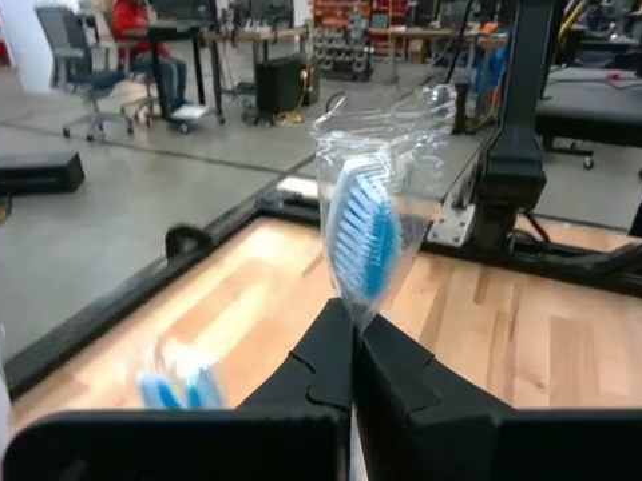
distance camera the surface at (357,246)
It's 93 mm away.
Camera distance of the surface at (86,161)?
I'd estimate 3533 mm.
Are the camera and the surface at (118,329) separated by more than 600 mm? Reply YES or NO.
NO
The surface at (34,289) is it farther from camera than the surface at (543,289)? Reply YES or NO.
YES
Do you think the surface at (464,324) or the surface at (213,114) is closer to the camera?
The surface at (464,324), by the look of it.
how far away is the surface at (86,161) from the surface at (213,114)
1533 mm
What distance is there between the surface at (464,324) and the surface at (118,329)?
Looks like 395 mm.
